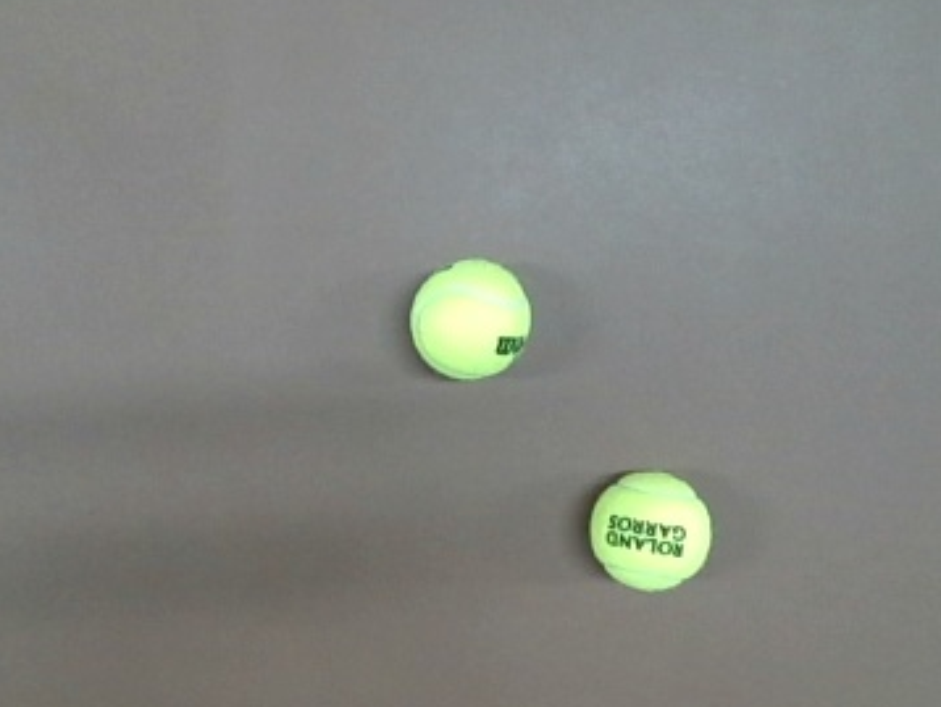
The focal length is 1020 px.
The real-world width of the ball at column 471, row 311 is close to 0.07 m.
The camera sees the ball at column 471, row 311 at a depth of 0.55 m.
